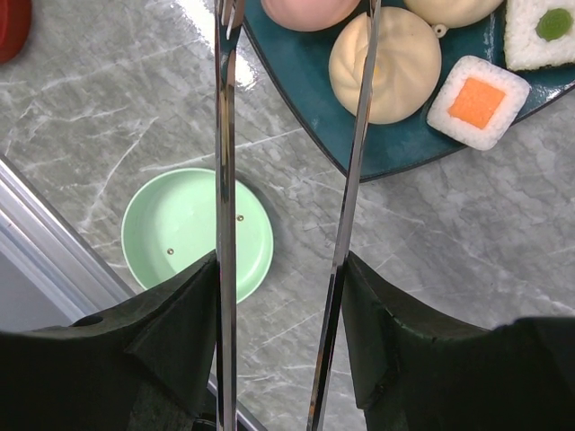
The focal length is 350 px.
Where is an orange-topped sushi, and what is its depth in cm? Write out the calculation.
Position in the image: (482, 96)
Opposite edges: (444, 84), (512, 121)
Size in pixels = sqrt((512 - 444)^2 + (121 - 84)^2) = 77 px
Actual size ≈ 4.0 cm
Distance from the camera = focal length * actual size / size in pixels = 350 * 4.0 / 77 = 18.2 cm
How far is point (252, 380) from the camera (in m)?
0.36
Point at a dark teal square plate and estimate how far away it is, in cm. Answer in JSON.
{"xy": [294, 57], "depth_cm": 21.3}
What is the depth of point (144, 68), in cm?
25.3
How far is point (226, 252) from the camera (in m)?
0.13
